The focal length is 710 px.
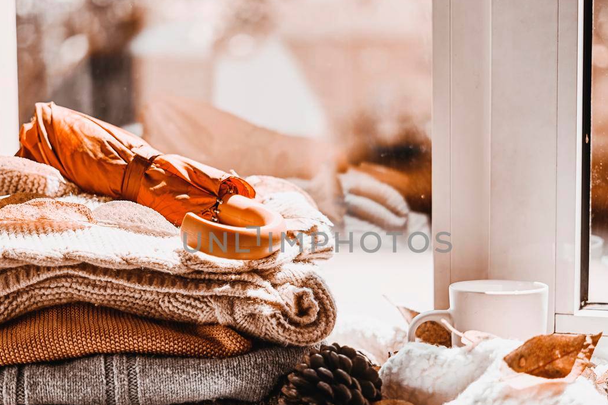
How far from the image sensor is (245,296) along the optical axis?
1.87 feet

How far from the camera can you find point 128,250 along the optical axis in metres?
0.55

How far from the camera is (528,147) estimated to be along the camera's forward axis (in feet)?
2.79

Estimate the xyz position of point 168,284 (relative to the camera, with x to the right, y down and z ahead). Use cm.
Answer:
(-11, 6, 56)

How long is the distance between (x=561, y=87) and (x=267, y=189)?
1.19ft

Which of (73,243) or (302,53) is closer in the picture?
(73,243)

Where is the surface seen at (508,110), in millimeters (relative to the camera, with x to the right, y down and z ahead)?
(245, -110, 855)

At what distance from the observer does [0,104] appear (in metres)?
1.11

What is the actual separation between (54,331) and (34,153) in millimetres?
321

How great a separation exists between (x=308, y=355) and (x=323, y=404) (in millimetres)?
60

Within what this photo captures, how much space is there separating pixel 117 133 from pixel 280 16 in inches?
11.6

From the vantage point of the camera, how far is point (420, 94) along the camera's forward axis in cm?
91

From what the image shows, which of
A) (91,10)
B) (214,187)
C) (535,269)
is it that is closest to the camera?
(214,187)

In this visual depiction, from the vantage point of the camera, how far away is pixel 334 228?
963mm

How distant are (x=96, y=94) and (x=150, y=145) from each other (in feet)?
0.35

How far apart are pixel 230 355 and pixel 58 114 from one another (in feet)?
1.28

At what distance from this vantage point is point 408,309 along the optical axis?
0.83 meters

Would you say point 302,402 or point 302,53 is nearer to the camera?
point 302,402

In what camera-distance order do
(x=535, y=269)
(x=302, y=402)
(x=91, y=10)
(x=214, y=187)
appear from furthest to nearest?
(x=91, y=10)
(x=535, y=269)
(x=214, y=187)
(x=302, y=402)

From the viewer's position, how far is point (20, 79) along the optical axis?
3.57ft

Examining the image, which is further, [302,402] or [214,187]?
[214,187]

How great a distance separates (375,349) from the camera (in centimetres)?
78

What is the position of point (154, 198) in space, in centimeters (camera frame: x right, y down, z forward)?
(-15, 0, 74)
